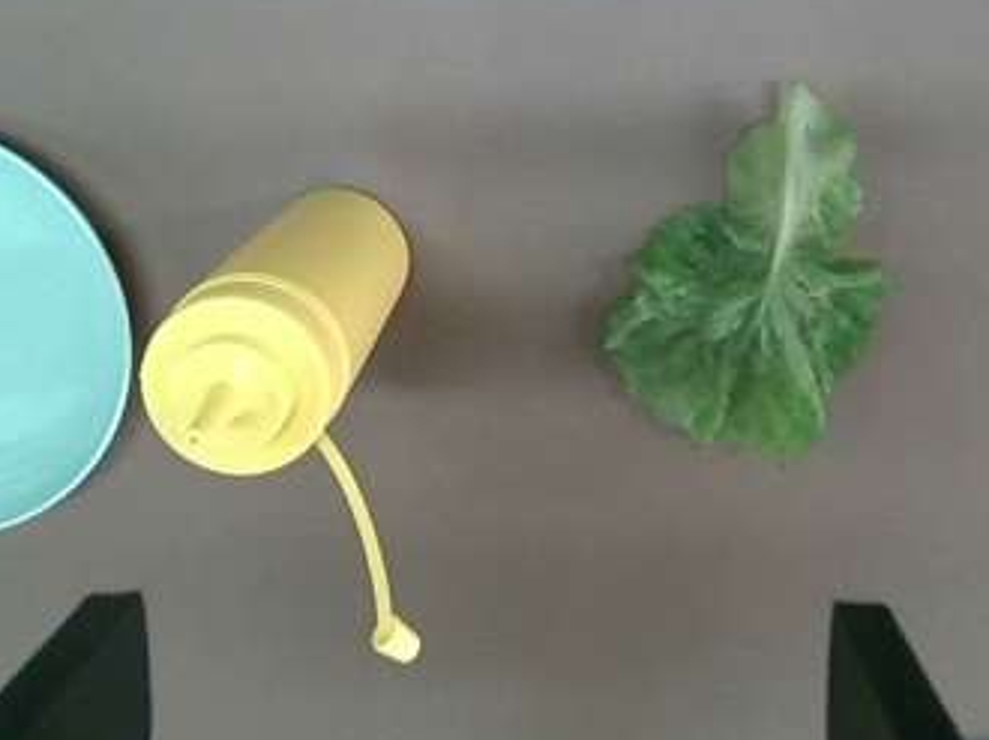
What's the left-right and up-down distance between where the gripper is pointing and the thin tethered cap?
40 mm to the left / 86 mm down
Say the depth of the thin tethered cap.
Around 336 mm
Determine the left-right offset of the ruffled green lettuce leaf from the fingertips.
93 mm to the right
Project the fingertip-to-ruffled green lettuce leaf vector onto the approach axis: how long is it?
Around 348 mm
